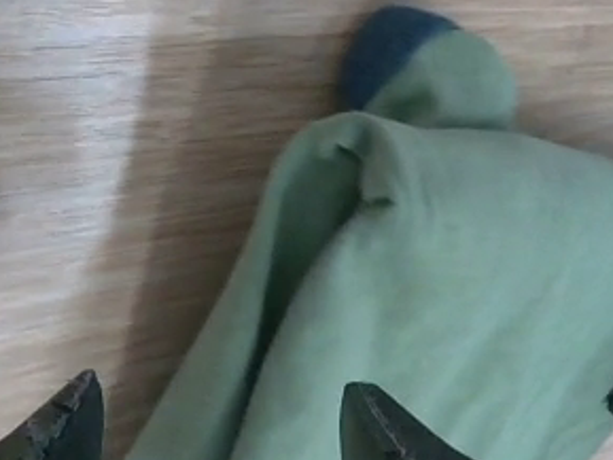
Question: Can you estimate how far pixel (247, 386) is from pixel (121, 9)? Give it in centimetres.
Answer: 8 cm

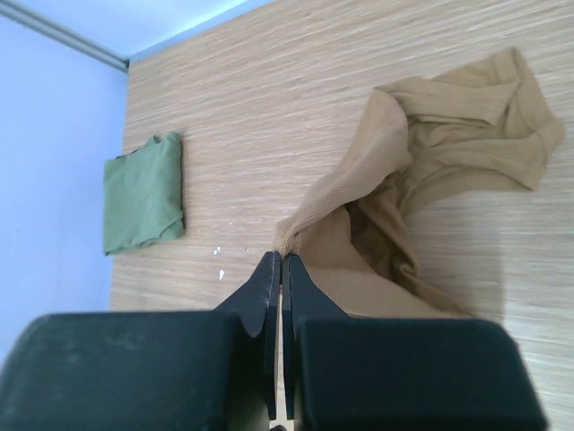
Question: Can you estimate how far pixel (404, 162) is from pixel (213, 239)? Give it in centimetres.
Answer: 36 cm

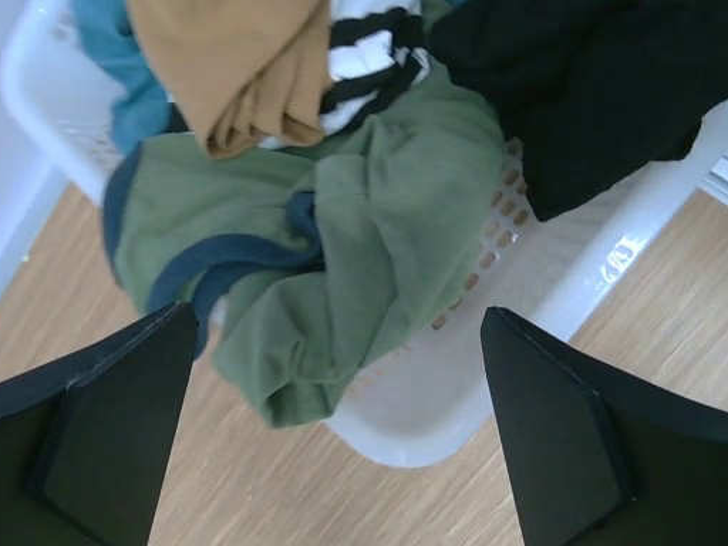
Question: Can you estimate how far pixel (521, 100) is from pixel (565, 434)? Give it in centimetres.
Answer: 17 cm

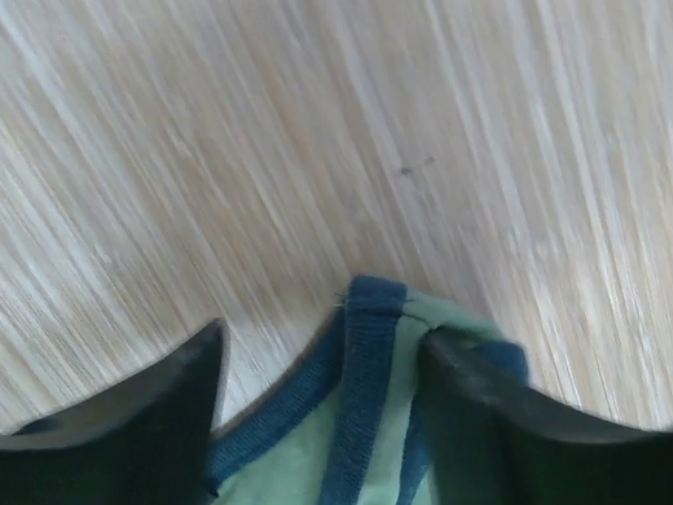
Question: Can you estimate how far pixel (632, 262) is from pixel (366, 241)? Give it in centimetres.
Answer: 10 cm

